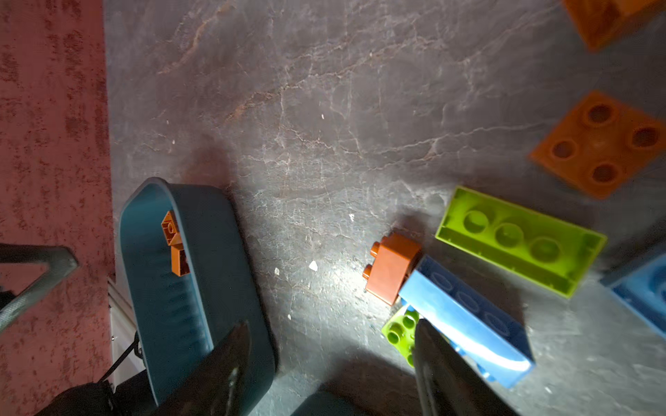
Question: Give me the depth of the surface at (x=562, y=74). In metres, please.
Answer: 0.115

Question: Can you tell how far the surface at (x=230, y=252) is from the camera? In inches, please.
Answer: 9.2

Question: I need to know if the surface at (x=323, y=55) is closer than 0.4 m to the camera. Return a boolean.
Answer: True

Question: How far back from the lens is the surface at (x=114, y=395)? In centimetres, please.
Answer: 31.0

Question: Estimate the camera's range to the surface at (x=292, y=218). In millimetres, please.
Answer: 219

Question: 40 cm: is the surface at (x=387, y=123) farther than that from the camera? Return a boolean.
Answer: False

